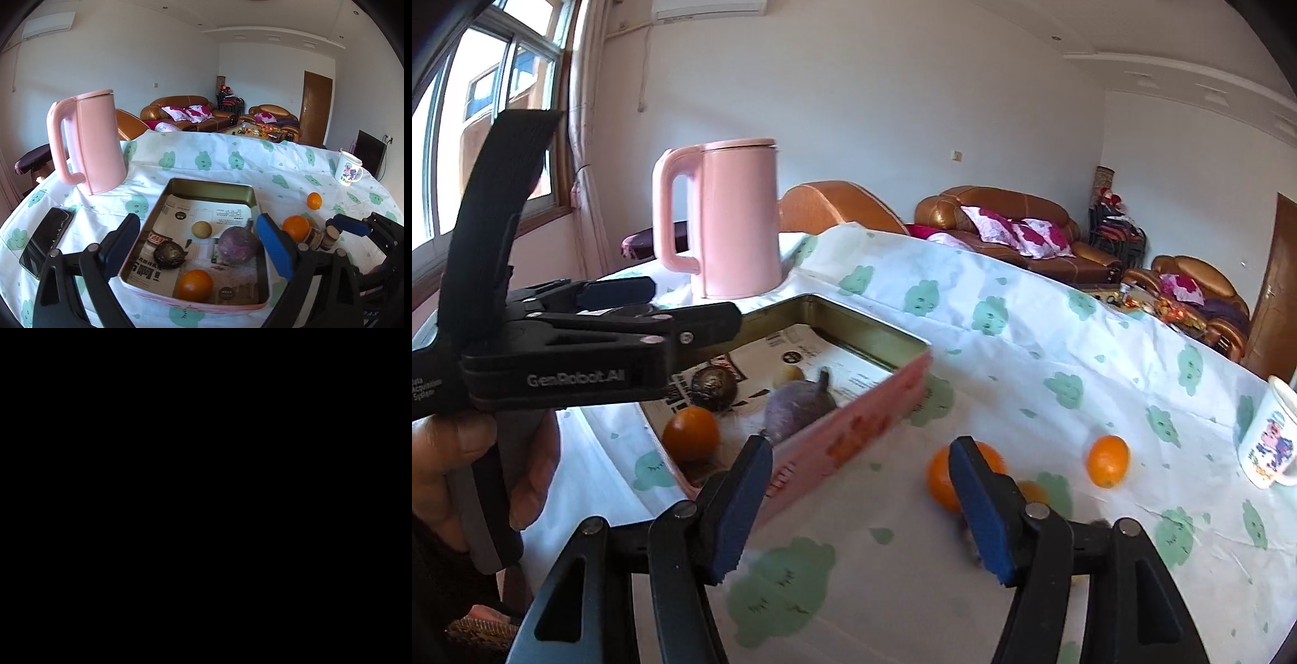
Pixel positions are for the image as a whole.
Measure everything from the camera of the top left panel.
[INFO] closer one (the paper-lined metal tray near (212, 184), the small tan fruit near (201, 229)): the small tan fruit
[INFO] 3D distance between the purple fruit near (238, 248) and the pink kettle near (88, 140): 30.6 centimeters
[INFO] lens-to-purple fruit near (238, 248) distance: 15.5 centimeters
